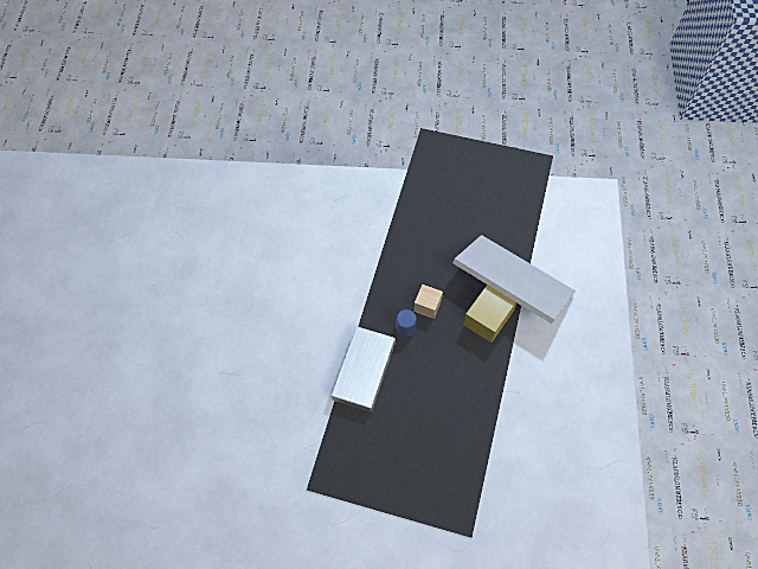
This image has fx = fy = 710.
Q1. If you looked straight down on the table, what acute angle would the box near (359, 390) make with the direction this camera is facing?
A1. 21 deg

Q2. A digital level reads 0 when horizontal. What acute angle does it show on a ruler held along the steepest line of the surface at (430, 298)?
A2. 1 deg

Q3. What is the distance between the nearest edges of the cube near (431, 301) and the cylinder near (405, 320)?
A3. 14 mm

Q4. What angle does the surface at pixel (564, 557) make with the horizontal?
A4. 0 deg

